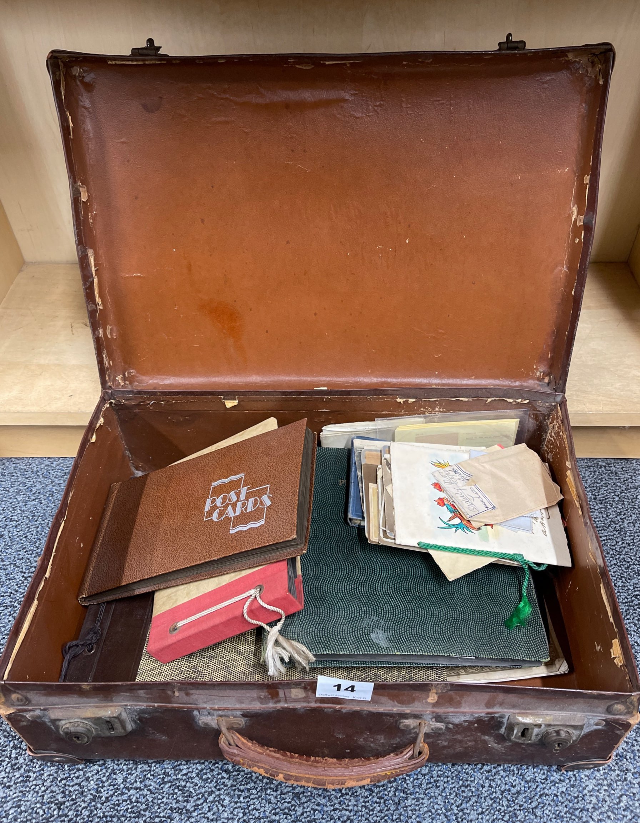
- From the camera, how far is point column 239, row 76? No need to be exact. Answer in a sentence.
- Looking through the camera, point column 239, row 76 is about 27 inches away.
- Camera distance of the open suitcase lid? No need to be exact. Answer in a sentence.
- The distance from the camera to the open suitcase lid is 30 inches.
- Estimate the true distance between the metal suitcase latch seen at column 90, row 723 and the green cord seen at column 516, row 558. No need to be exact. Answer in a sentence.
- The real-world distance between the metal suitcase latch seen at column 90, row 723 and the green cord seen at column 516, row 558 is approximately 15 inches.
- Work out how far the green textured album cover is from the camera's viewpoint. No need to be exact. Answer in a sentence.
- From where the picture was taken, the green textured album cover is about 28 inches away.
- Hey, which is nearer the camera, the metal suitcase latch seen at column 90, row 723 or the brown paper envelope? Answer in a sentence.
- Of the two, the metal suitcase latch seen at column 90, row 723 and the brown paper envelope, the one nearest the camera is the metal suitcase latch.
- How far is the brown paper envelope seen at column 511, row 483 located from the green textured album cover seen at column 400, row 596? No need to be exact. Answer in a sentence.
- The actual distance between the brown paper envelope seen at column 511, row 483 and the green textured album cover seen at column 400, row 596 is close to 6 inches.
- Can you tell if the green cord is more than 10 inches away from the camera?
- yep
- depth of the yellow paper seen at column 461, row 434
No need to be exact. Answer in a sentence.
- The depth of the yellow paper seen at column 461, row 434 is 33 inches.
